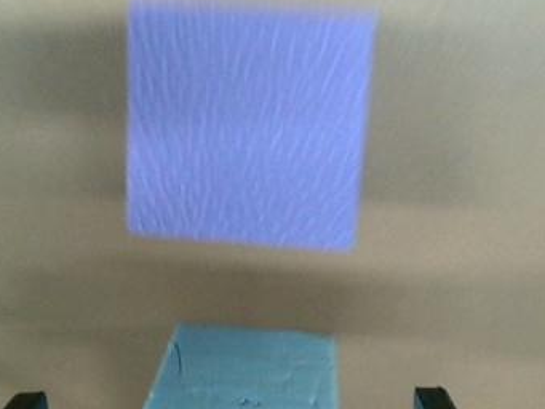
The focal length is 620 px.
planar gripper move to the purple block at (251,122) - 0 inches to the right; 3 inches up
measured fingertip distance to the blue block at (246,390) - 1 inch
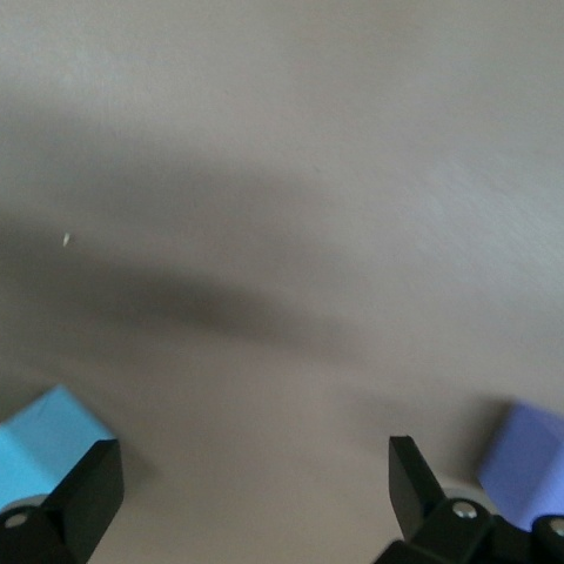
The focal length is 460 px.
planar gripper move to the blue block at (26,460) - 5 inches to the left; 2 inches down
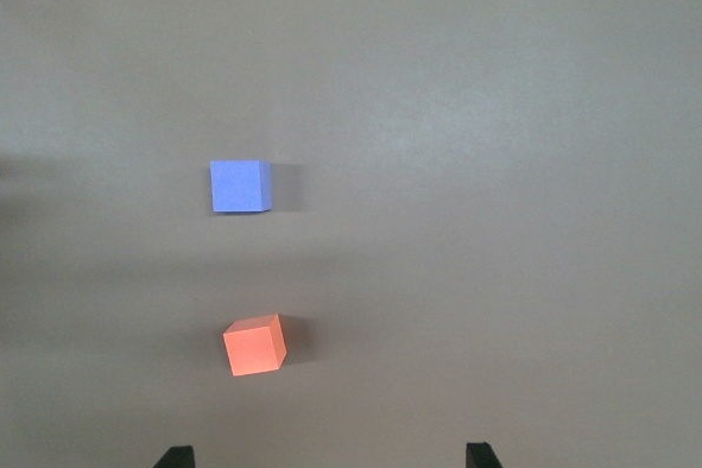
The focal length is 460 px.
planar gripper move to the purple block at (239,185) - 5 inches to the left; 5 inches up
